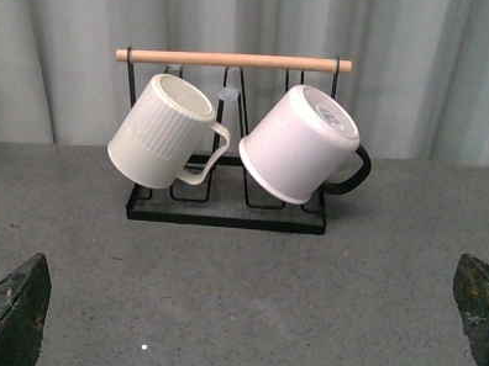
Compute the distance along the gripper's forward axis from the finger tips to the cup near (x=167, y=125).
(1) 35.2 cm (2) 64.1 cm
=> (1)
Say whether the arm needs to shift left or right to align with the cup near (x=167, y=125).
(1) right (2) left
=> (2)
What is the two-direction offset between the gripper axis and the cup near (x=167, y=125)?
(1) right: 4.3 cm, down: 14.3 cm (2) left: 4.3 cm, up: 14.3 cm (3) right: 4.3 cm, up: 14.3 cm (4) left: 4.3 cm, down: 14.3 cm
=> (4)
